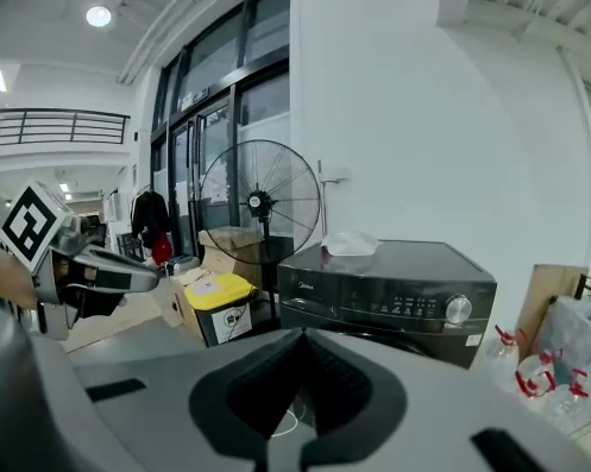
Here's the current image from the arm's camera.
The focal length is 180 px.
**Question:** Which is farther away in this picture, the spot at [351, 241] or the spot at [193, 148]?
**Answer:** spot at [193, 148]

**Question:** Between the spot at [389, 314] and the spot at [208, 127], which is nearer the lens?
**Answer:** spot at [389, 314]

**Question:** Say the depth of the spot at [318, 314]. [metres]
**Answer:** 0.490

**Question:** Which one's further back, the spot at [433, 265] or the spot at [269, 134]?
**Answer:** spot at [269, 134]

